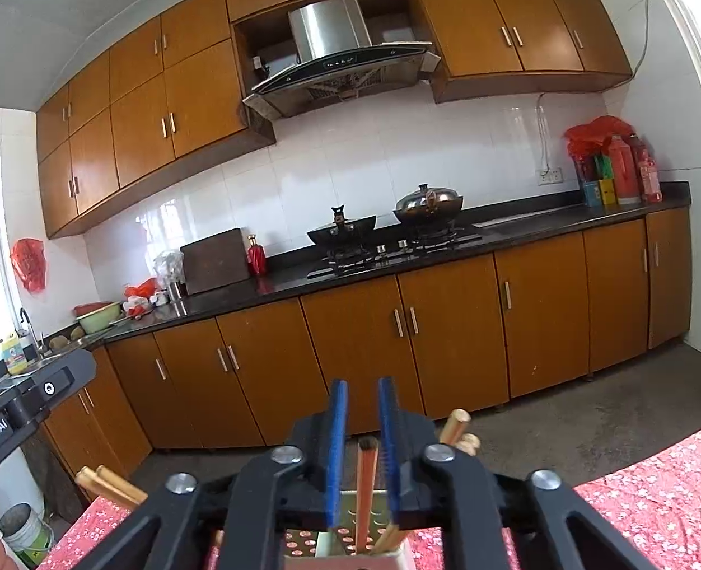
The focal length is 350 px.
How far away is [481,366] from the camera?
1297mm

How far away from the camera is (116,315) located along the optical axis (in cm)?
183.4

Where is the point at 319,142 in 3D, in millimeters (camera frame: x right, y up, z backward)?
(-164, 750, -1709)

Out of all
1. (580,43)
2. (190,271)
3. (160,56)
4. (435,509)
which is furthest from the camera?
(190,271)

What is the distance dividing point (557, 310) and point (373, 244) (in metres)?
0.837

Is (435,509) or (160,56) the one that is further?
(160,56)

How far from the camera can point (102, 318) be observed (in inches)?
67.74

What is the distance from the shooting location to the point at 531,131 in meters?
1.577

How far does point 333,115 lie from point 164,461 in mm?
2062

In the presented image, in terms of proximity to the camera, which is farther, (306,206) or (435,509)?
(306,206)

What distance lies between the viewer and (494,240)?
1.199 m

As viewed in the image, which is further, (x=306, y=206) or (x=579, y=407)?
(x=306, y=206)

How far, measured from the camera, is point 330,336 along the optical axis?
1317mm

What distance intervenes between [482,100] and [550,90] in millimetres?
425

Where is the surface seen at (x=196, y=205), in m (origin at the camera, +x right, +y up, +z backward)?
(-0.900, 0.471, -1.842)

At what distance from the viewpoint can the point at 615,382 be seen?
119.5 centimetres

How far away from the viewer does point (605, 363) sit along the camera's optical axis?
124.0 cm

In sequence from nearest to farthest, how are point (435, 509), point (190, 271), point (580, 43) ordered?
point (435, 509)
point (580, 43)
point (190, 271)

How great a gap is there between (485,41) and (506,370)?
1465 mm

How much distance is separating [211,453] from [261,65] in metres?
2.057

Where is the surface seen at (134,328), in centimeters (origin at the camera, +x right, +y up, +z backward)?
(-106.6, -20.4, -145.5)

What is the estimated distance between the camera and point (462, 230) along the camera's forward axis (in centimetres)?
153.3

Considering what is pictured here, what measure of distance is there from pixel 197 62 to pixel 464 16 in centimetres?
127.3
